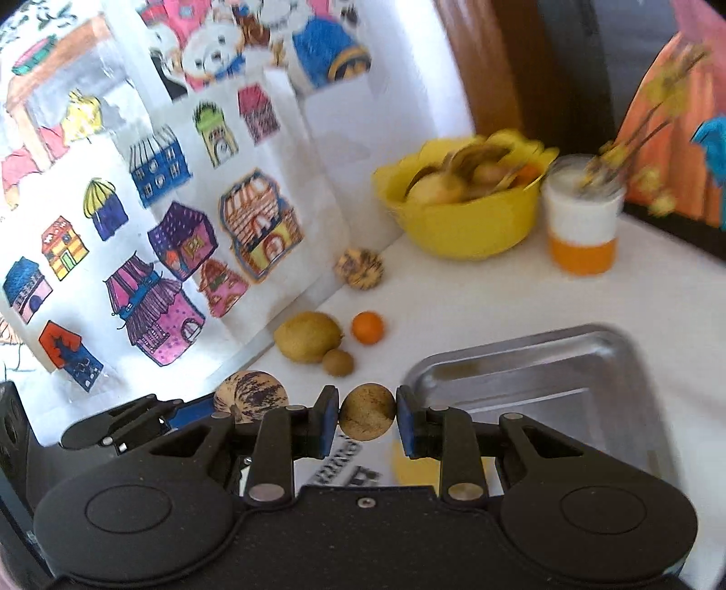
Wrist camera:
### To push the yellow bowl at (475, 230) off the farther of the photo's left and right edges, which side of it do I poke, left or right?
Right.

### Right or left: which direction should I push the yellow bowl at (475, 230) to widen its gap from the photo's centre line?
Right.

